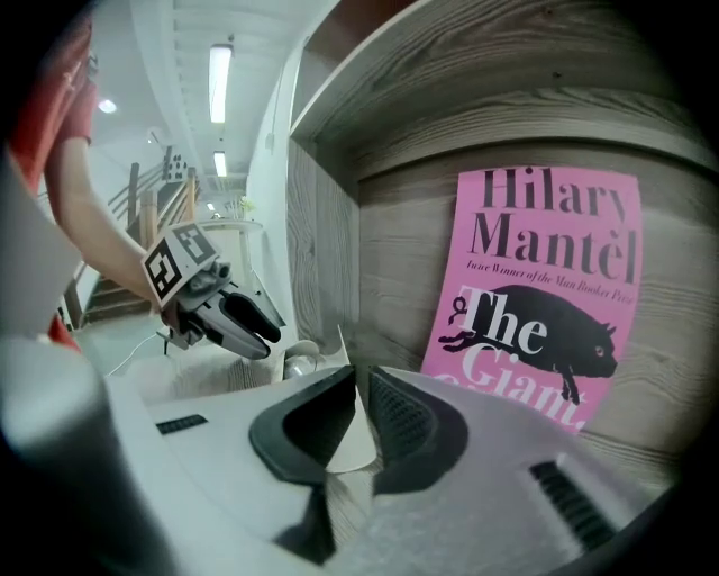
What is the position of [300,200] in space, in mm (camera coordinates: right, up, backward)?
(-96, 129, -241)

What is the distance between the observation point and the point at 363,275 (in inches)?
13.24

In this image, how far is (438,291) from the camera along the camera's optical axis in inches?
8.52

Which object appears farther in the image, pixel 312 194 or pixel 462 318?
pixel 312 194

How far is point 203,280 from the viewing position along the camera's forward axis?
0.558 feet

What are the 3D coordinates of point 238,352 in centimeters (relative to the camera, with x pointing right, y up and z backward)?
(-15.3, -8.6, -17.5)

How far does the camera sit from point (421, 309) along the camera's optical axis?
0.24 meters

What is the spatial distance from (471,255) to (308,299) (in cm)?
24.8

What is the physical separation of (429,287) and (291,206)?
23.7 cm

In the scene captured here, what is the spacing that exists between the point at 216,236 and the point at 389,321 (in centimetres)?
112.6

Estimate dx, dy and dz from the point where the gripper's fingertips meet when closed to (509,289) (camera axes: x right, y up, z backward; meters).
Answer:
(0.128, 0.048, -0.007)

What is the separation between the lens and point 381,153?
0.755ft

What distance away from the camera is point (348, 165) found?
27.6 cm

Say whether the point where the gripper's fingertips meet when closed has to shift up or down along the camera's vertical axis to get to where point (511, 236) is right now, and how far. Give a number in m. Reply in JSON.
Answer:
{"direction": "up", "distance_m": 0.092}

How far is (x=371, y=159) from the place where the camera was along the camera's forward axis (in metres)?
0.25

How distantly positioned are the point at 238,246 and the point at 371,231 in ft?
3.42

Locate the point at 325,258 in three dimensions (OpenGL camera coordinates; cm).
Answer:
(-6.4, 4.4, -29.0)

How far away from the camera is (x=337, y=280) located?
0.32m

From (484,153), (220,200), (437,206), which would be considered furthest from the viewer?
(220,200)

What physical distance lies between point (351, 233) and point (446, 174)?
0.620 feet

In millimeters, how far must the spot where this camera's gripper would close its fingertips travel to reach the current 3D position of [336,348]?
190

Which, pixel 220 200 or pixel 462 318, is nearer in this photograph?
pixel 462 318

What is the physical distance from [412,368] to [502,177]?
25.5cm

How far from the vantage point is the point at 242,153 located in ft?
8.15

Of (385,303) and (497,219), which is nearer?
(497,219)

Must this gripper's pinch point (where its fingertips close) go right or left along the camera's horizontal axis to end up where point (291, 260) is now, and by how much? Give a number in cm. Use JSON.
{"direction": "left", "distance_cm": 10.4}

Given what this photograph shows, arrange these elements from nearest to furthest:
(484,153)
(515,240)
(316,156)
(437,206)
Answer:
(515,240)
(484,153)
(437,206)
(316,156)
